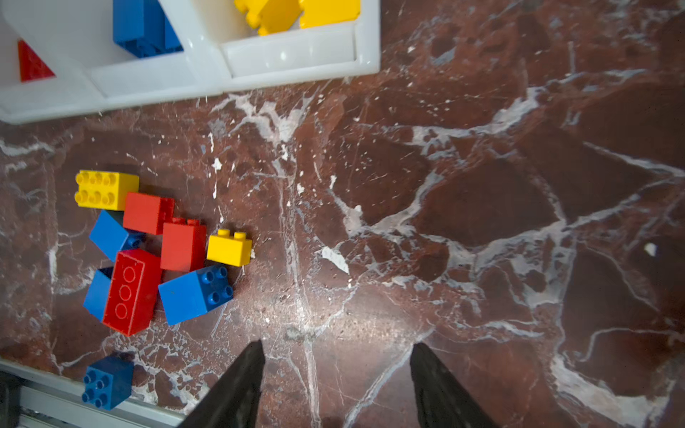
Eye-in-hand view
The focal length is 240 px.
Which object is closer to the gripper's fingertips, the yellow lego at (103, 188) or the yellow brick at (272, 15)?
yellow brick
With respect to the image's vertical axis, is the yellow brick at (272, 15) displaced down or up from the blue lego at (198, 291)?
up
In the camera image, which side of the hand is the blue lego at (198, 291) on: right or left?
left
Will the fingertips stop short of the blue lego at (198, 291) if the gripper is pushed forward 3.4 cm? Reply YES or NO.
YES.
